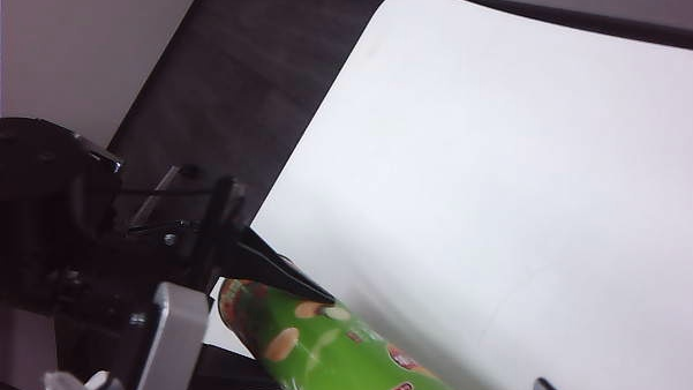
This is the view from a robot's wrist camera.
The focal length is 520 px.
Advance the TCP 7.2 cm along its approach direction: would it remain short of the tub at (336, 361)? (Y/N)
Y
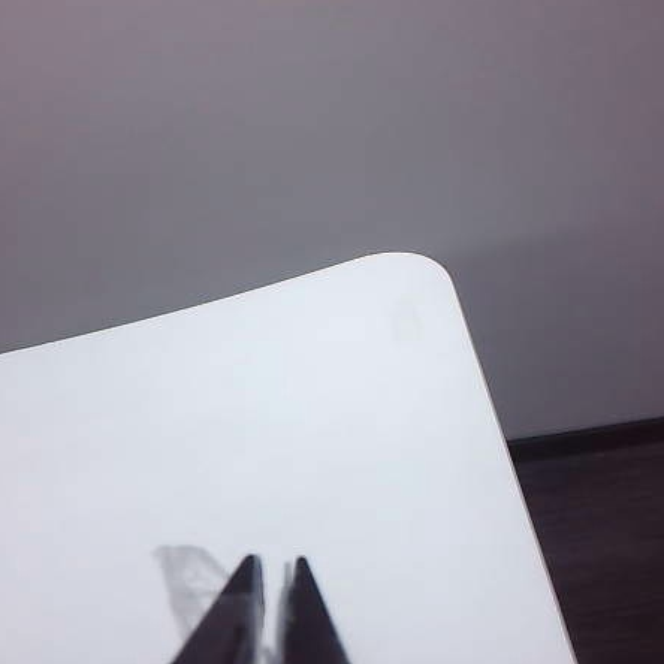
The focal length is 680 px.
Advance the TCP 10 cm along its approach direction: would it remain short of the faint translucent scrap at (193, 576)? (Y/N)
Y
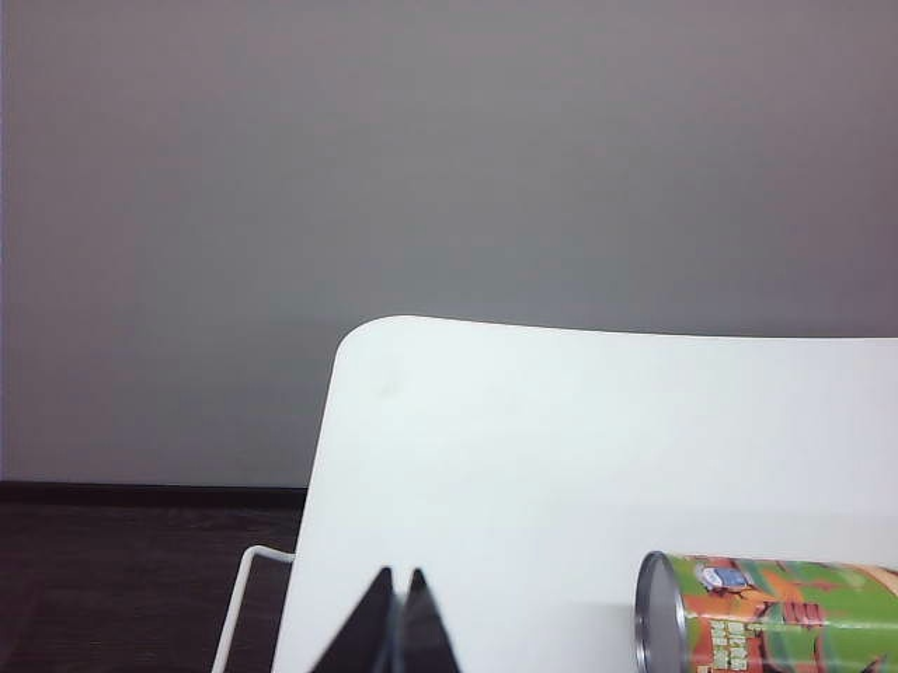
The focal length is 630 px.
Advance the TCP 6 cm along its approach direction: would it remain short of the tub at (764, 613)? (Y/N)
Y
